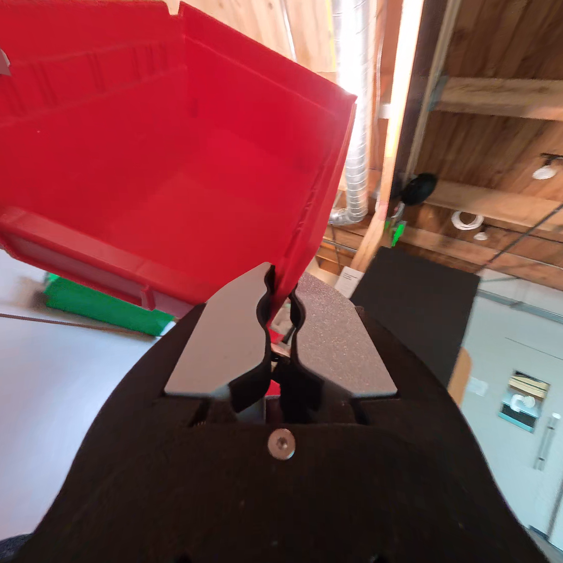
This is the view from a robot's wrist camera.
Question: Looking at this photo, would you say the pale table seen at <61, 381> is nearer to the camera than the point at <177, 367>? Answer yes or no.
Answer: no

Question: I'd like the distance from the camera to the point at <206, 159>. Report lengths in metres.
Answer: 0.279 metres

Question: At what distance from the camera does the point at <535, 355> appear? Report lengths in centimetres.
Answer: 371.1 centimetres

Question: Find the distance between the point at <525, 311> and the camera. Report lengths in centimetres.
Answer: 388.2 centimetres

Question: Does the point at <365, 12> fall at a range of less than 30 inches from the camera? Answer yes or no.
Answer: no

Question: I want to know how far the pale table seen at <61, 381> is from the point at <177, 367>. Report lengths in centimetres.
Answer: 39.6 centimetres

